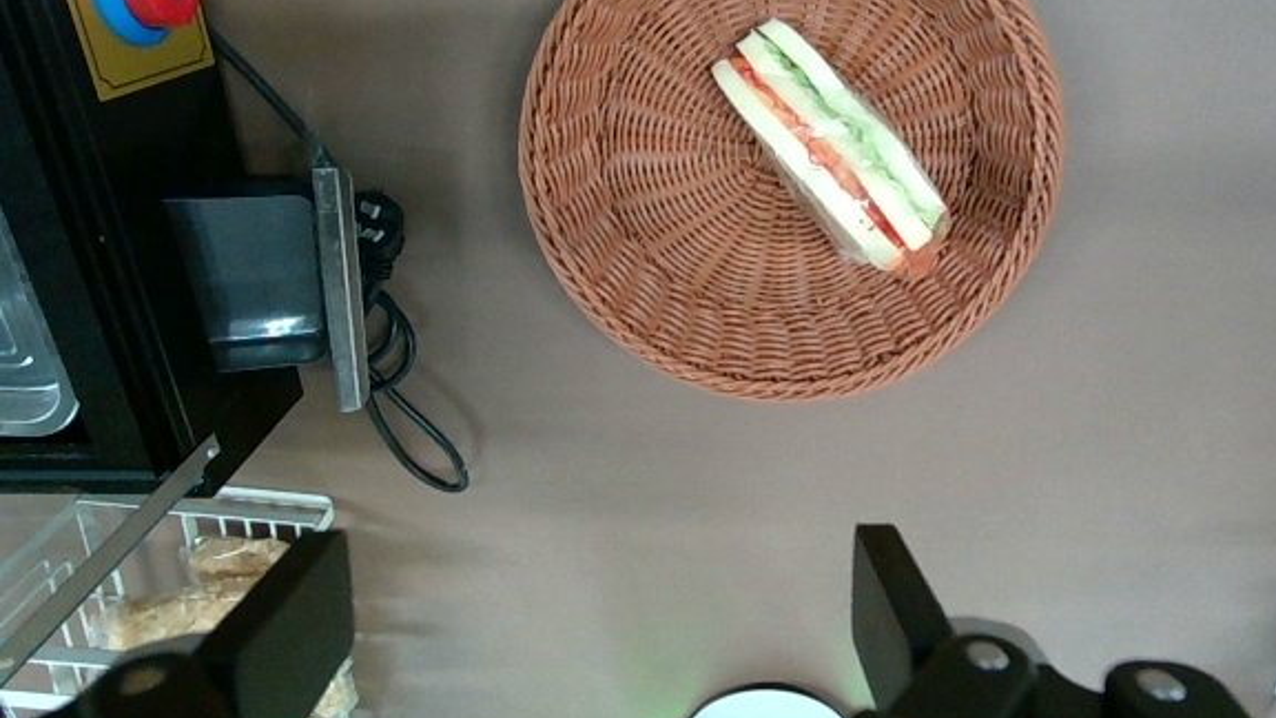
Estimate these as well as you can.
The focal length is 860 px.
With the gripper at the image centre, which of its sides is more likely to bump the sandwich at x=865, y=182, left or right? Return JSON. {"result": "right"}
Placing ten identical items end to end, which would make the shorter row: ten of the sandwich at x=865, y=182 or the round reddish-brown basket at x=672, y=231? Return JSON. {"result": "the sandwich"}
Someone mistakenly called the bigger of these two the smaller one. Which did they call smaller, the round reddish-brown basket at x=672, y=231 or the sandwich at x=865, y=182? Return JSON. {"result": "the round reddish-brown basket"}
Say someone nudges the sandwich at x=865, y=182 straight away from the middle of the picture. Would it slide right or left? Return JSON. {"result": "right"}
